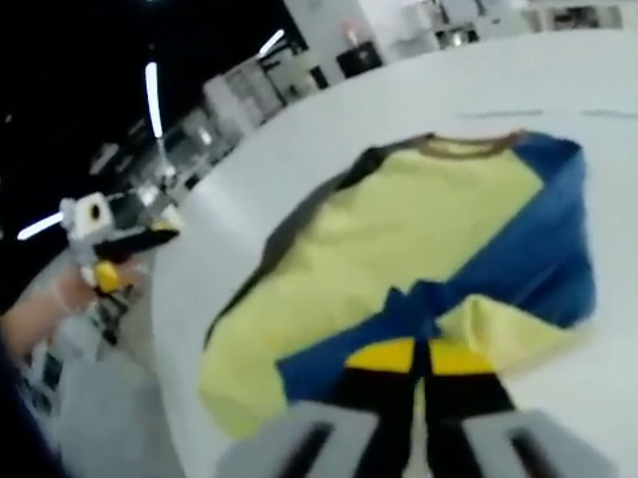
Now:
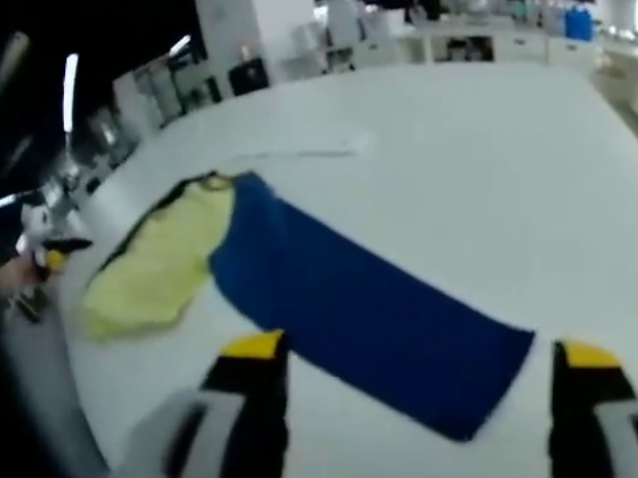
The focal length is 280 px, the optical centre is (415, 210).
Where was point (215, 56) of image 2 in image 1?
[316, 45]
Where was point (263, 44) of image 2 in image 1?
[370, 28]
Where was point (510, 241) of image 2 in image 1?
out of view
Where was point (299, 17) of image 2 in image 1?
[400, 0]
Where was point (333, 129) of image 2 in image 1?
[608, 86]
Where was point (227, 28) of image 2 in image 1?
[325, 16]
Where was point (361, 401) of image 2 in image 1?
out of view
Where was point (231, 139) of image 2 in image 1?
[417, 100]
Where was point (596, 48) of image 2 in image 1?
out of view
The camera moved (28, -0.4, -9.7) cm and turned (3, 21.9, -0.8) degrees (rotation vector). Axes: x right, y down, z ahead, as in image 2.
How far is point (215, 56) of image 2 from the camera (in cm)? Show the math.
In image 1: (316, 45)
Lens distortion: too large to triangulate
Depth ~ 224.0 cm
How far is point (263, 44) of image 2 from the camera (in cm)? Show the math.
In image 1: (370, 28)
Lens distortion: too large to triangulate
Depth ~ 211.3 cm
